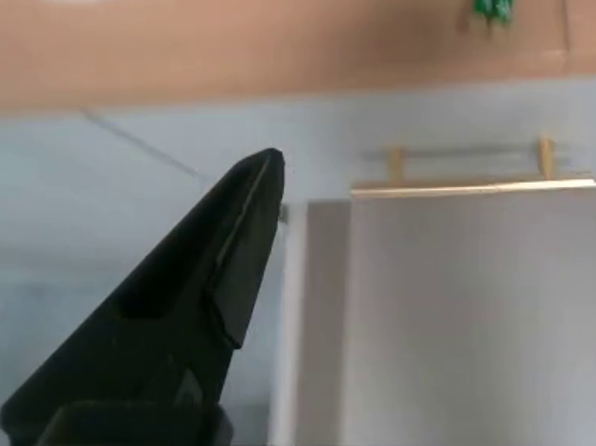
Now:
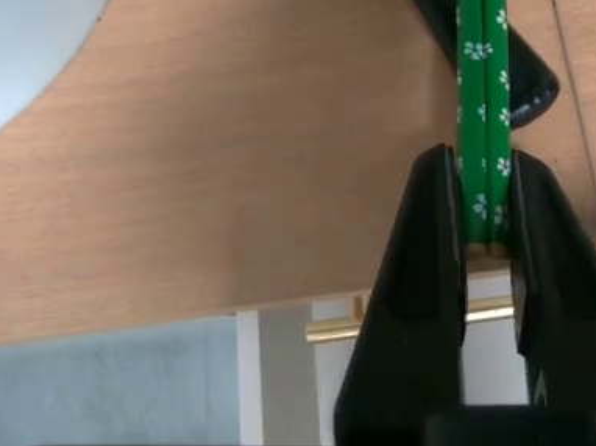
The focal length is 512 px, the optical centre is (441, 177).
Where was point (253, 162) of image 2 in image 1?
out of view
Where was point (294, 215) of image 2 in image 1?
[366, 24]
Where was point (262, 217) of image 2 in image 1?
[346, 24]
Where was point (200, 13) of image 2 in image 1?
out of view
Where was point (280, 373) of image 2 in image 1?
[324, 263]
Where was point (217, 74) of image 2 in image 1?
out of view
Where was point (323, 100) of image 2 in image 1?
out of view
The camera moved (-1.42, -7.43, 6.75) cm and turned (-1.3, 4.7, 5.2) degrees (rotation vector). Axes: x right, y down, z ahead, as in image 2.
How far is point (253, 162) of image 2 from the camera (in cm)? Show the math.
In image 1: out of view, so can't triangulate
Depth: about 14.3 cm
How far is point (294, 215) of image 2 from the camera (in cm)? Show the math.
In image 1: (366, 24)
Lens distortion: small
Corrected for the turn = (366, 24) rotated by (1.3, -4.7, -5.2) degrees = (307, 18)
Parallax in y = 18 - 215 = -197 px
Pixels from centre = 18 - 177 = -159 px
Depth = (focal length * move down - pixels from centre * move ahead) / parallax = (512 * (-7.43) - (-159) * 6.75) / (-197) = (-3804.16 - (-1073.25)) / (-197) = -2730.91 / (-197) = 13.9 cm
